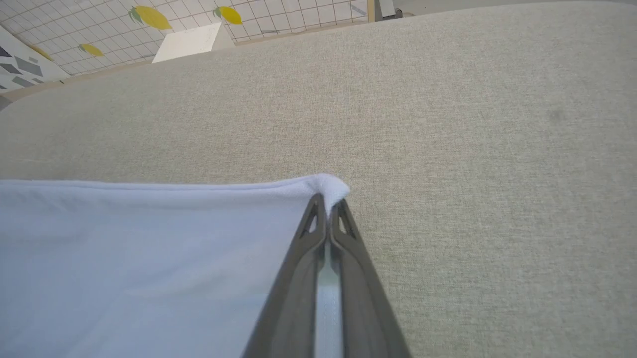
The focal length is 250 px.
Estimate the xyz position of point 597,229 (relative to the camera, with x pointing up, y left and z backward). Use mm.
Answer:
(-33, -180, -152)

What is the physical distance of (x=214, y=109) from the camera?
265 millimetres

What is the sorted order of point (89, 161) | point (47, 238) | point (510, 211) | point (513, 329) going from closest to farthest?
point (513, 329), point (510, 211), point (47, 238), point (89, 161)

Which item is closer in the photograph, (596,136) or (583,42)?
(596,136)

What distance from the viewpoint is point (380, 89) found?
0.232m

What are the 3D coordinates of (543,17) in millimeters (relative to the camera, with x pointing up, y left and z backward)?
(167, -232, -243)

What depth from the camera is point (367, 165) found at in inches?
7.79

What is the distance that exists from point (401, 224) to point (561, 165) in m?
0.123

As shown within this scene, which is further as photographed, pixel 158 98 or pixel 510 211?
pixel 158 98

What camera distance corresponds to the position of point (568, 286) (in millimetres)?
143

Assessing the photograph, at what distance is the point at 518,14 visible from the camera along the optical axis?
0.252 meters

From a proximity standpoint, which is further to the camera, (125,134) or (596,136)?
(125,134)

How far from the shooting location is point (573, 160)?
17.2 cm

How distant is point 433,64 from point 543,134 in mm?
110

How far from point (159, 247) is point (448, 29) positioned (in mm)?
340

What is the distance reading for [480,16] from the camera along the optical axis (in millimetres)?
262

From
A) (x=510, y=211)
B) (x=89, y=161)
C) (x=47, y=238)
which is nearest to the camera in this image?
(x=510, y=211)

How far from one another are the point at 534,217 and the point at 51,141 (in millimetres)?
526

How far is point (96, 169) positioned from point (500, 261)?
0.379m

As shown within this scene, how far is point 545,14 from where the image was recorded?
9.68 inches

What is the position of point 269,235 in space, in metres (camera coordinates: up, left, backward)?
(-0.037, 0.032, -0.159)

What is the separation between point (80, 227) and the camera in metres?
0.200

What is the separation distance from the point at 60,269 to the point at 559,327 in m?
0.362
